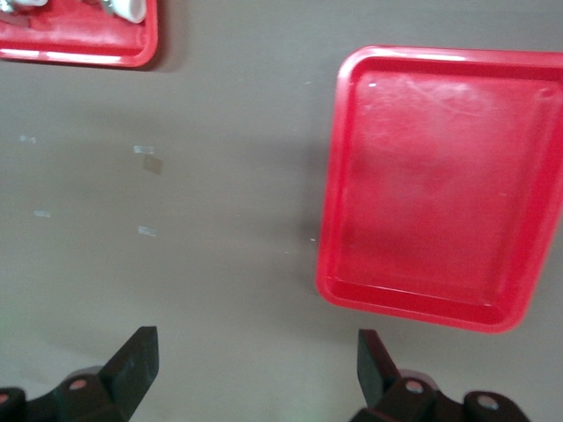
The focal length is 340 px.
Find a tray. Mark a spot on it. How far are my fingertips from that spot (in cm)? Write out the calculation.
Where the fingertips would meet: pixel (261, 336), depth ≈ 16.4 cm
Tray: pixel (444, 197), depth ≈ 42.6 cm
Ahead = object depth - fingertip depth = 42.6 - 16.4 = 26.2 cm
Right of the fingertips ≈ 21.3 cm
Down from the fingertips ≈ -7.9 cm
Total distance = sqrt(ahead^2 + right^2 + down^2) = sqrt(26.2^2 + 21.3^2 + (-7.9)^2) = 34.7 cm
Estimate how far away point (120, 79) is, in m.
0.478
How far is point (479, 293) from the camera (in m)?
0.453
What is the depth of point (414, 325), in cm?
49.0
